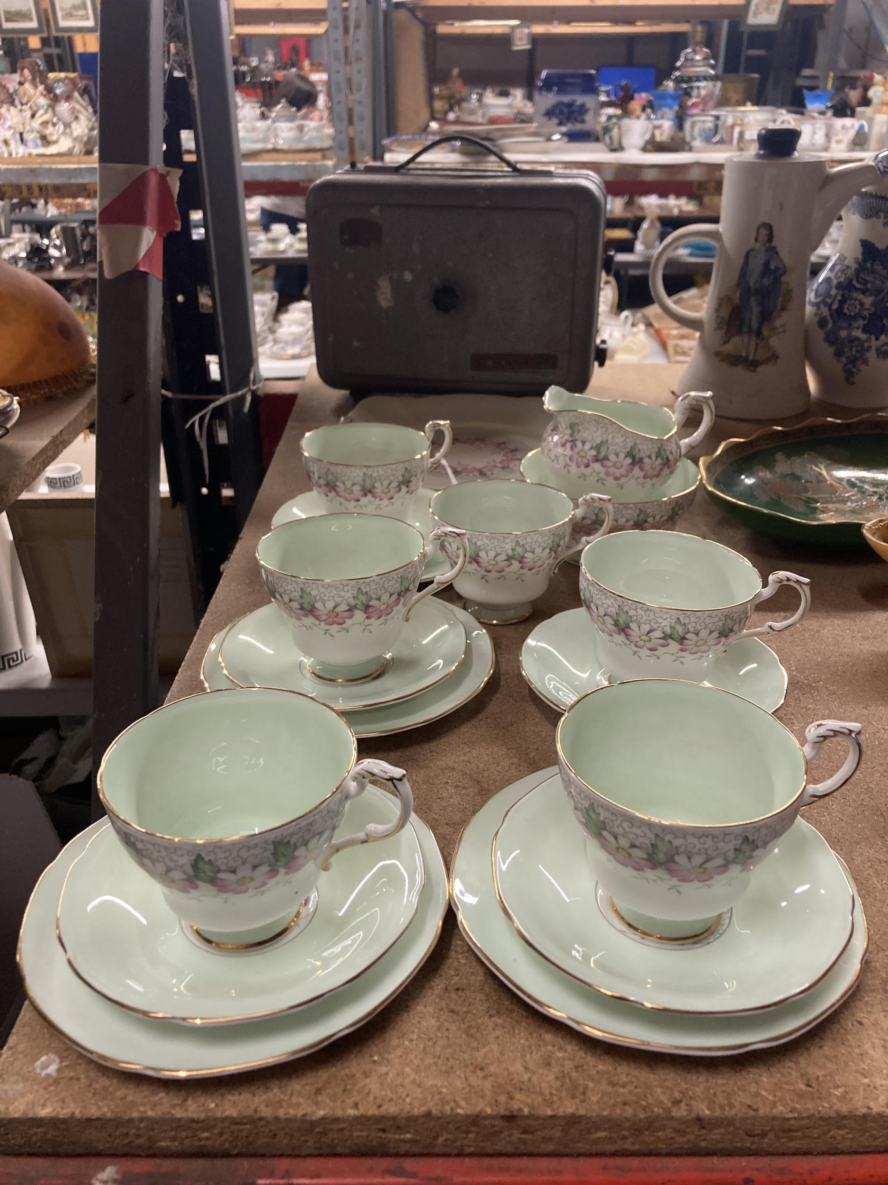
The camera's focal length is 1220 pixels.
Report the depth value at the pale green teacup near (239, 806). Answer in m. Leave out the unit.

0.496

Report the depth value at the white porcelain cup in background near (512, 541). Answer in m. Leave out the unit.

0.618

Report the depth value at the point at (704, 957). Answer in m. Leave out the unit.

0.442

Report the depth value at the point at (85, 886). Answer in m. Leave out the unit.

0.460

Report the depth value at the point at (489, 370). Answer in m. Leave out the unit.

0.921

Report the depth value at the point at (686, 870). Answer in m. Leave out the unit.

0.421

